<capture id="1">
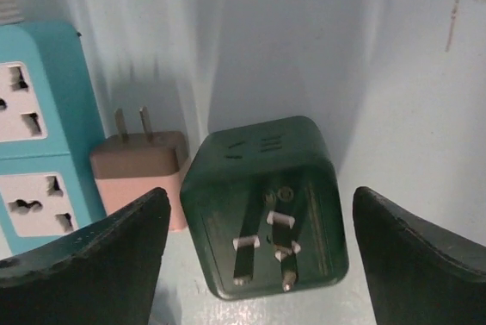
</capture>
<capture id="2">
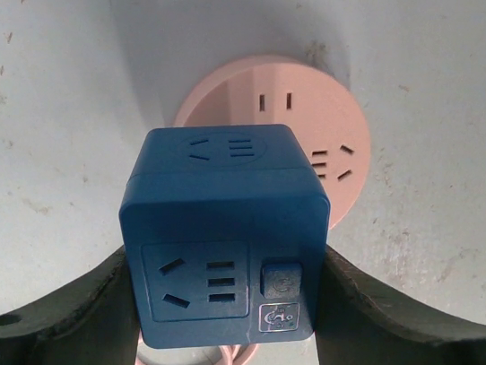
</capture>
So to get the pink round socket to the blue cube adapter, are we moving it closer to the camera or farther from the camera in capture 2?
Closer.
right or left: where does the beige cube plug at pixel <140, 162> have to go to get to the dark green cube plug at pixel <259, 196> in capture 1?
Right.
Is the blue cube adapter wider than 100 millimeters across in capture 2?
No.
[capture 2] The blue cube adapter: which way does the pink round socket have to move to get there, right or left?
Left.
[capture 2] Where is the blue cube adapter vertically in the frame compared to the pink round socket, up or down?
Down.
